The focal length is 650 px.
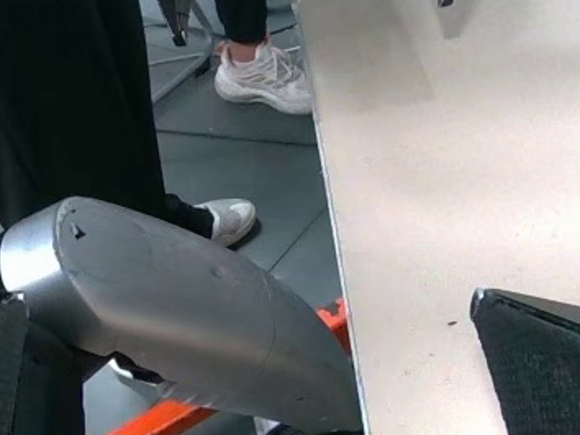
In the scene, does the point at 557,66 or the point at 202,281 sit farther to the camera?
the point at 202,281

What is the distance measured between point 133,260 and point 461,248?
9.30 inches

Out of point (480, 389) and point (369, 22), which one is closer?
point (480, 389)

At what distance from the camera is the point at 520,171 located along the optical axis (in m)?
0.154

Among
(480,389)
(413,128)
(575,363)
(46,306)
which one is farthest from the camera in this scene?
(46,306)

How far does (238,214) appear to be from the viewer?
1.204 meters

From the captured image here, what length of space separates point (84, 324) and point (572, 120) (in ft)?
0.797

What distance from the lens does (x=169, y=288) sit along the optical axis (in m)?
0.358

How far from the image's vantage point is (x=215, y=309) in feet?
1.267

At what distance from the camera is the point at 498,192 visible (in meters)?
0.151

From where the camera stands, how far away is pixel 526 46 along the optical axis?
0.184 m

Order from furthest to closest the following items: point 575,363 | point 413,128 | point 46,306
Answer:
point 46,306, point 413,128, point 575,363

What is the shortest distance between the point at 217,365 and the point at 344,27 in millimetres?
252

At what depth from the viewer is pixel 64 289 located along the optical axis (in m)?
0.310

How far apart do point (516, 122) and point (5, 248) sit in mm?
266

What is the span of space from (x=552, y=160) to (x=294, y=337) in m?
0.318

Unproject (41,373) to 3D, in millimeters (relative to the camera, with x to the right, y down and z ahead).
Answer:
(-108, 68, 267)

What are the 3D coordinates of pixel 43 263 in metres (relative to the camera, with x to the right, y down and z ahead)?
(-0.124, 0.023, 0.313)

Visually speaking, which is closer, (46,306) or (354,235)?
(354,235)

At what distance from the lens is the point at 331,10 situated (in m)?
0.211

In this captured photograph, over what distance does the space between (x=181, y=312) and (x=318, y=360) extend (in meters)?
0.153

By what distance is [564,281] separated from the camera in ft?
0.434

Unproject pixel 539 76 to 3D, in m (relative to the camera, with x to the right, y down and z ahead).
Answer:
(0.062, -0.035, 0.176)
